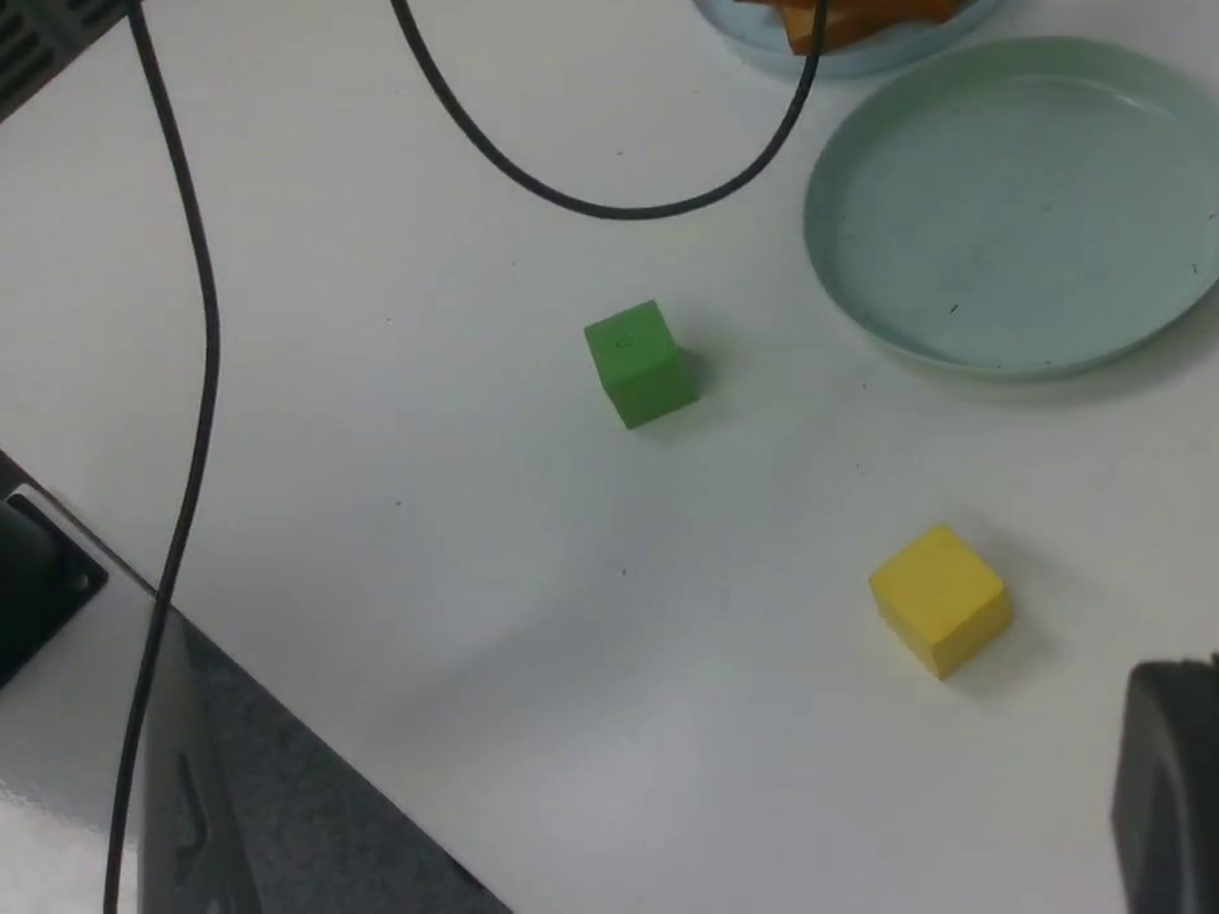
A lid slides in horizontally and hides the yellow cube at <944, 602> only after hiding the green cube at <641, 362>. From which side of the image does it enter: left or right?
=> left
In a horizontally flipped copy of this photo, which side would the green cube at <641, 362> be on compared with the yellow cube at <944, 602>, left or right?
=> right
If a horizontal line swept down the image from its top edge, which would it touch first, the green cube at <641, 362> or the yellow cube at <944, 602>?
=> the green cube
